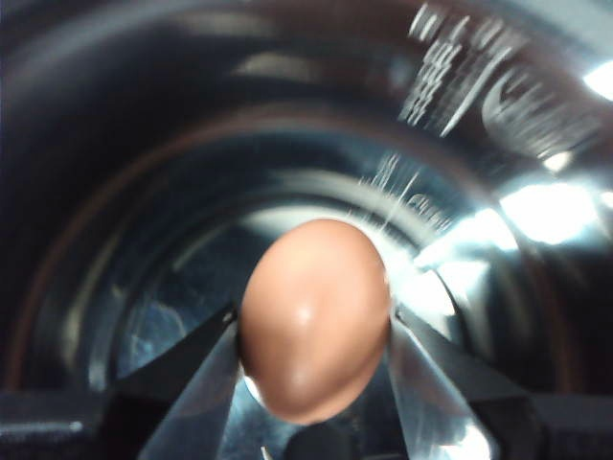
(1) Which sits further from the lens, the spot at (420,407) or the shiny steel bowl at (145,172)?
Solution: The shiny steel bowl at (145,172)
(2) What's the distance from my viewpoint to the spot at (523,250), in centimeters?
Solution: ~14.7 centimeters
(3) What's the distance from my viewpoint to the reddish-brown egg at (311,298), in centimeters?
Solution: ~10.5 centimeters
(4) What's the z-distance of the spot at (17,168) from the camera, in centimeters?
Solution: ~12.8 centimeters
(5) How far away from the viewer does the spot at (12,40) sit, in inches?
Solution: ~4.2 inches
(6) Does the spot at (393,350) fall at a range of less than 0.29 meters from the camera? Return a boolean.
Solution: True
